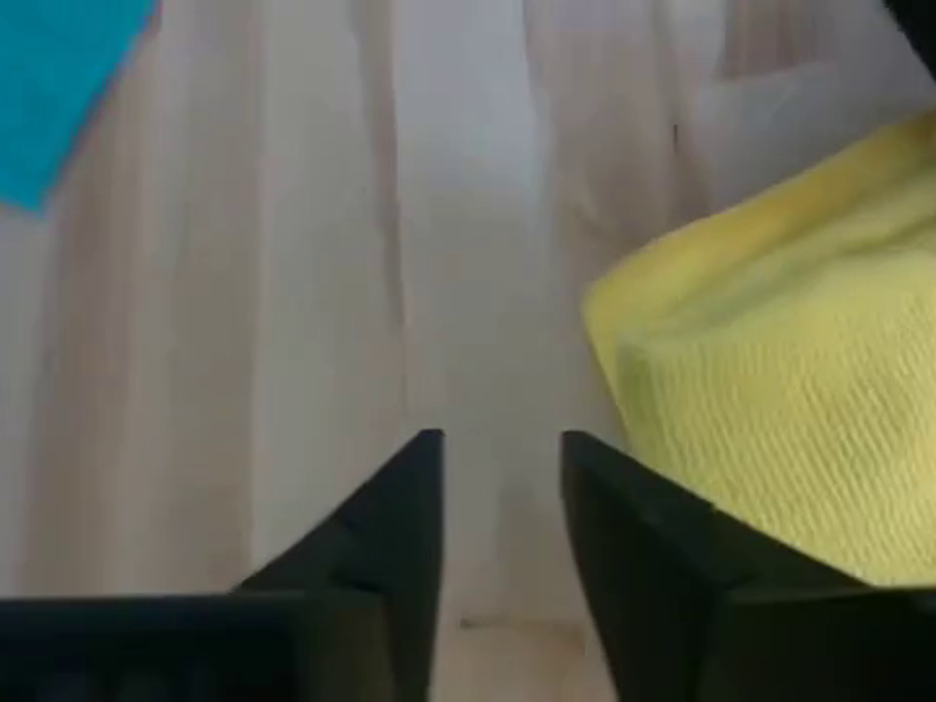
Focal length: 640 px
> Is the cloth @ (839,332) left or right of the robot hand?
right
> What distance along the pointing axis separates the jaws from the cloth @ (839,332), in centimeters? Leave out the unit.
4.1
